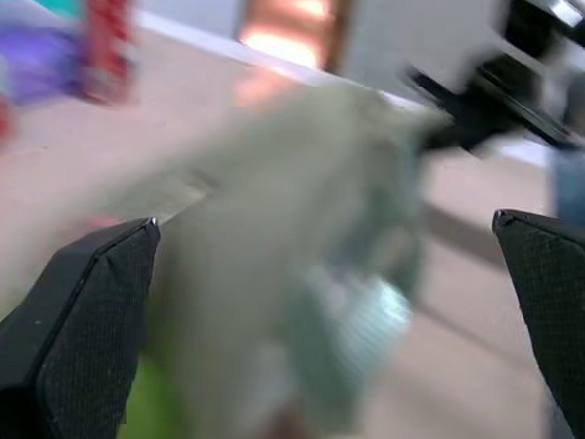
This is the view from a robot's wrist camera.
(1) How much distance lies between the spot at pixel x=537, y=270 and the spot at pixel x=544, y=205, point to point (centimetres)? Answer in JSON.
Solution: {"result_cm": 50.8}
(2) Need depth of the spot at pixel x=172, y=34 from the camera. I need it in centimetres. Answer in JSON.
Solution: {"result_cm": 80.6}
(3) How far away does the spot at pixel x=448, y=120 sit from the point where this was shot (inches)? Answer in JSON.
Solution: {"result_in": 11.8}
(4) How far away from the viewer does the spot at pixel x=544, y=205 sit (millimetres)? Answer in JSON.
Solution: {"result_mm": 538}
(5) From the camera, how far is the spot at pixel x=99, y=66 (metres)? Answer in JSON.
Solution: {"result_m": 0.500}
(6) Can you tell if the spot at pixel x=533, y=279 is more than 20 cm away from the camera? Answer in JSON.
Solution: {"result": false}
